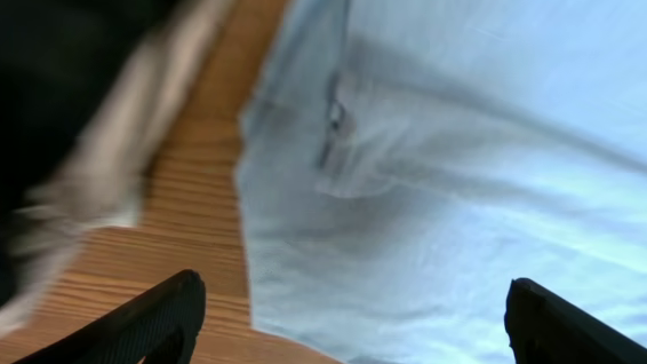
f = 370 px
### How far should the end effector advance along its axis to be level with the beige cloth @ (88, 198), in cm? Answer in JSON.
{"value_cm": 5.7}

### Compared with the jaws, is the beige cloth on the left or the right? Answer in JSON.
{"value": "left"}

